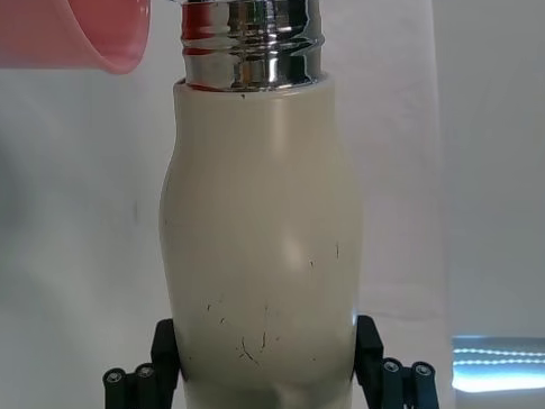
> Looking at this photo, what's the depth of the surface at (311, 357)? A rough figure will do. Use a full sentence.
In this image, the depth of the surface at (311, 357) is roughly 144 millimetres.
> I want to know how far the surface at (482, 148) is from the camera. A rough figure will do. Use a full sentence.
The distance between the lens and the surface at (482, 148) is 710 millimetres.
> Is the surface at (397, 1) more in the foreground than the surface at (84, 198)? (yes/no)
no
